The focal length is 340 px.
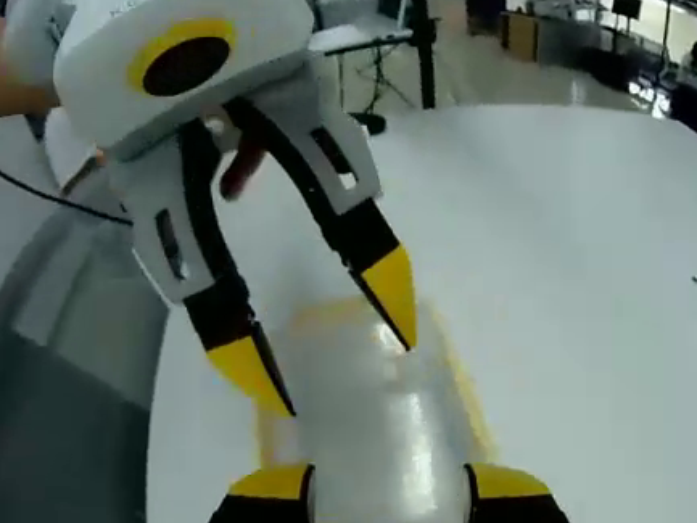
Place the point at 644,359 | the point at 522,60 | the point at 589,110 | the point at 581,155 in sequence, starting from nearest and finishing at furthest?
the point at 644,359, the point at 581,155, the point at 589,110, the point at 522,60

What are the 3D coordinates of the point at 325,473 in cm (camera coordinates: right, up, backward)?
(-1.9, -14.4, -20.1)

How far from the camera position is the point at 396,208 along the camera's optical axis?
38.7cm

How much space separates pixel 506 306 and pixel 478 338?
0.042m

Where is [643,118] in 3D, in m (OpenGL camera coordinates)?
(0.720, 0.403, -0.568)

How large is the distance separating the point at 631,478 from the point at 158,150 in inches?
13.04

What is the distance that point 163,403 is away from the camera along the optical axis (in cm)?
26.2

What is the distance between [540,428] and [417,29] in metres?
0.813

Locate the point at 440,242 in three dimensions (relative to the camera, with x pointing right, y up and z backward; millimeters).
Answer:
(92, 21, -337)

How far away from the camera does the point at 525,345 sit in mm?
240

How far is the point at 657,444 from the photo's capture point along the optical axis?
149 mm

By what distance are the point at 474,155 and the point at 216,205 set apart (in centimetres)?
37.9

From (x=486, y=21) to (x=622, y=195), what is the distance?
218.84 inches

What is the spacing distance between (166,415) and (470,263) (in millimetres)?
317

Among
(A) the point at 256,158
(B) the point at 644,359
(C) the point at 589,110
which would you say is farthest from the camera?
(C) the point at 589,110

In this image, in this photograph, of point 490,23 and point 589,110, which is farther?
point 490,23

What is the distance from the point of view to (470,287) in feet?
0.954

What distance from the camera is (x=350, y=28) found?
0.696 metres

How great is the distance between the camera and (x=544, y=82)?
297.7 centimetres

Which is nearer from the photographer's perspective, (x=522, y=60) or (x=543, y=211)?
(x=543, y=211)

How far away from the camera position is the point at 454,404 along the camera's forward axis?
8.63 inches

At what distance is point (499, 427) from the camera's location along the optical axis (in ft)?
0.654

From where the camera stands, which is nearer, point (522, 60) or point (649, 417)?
point (649, 417)
